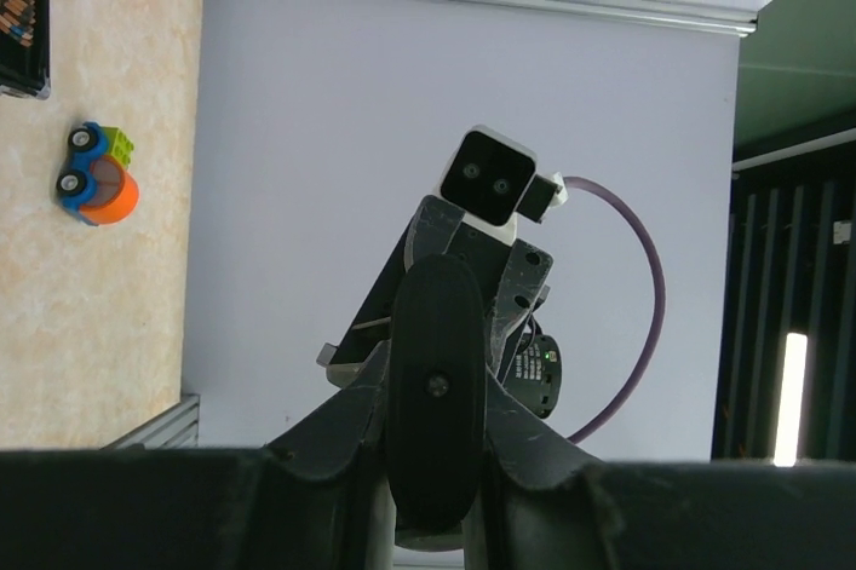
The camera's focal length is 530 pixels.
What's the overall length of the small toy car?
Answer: About 10.3 centimeters.
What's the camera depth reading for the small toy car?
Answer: About 50.9 centimeters.
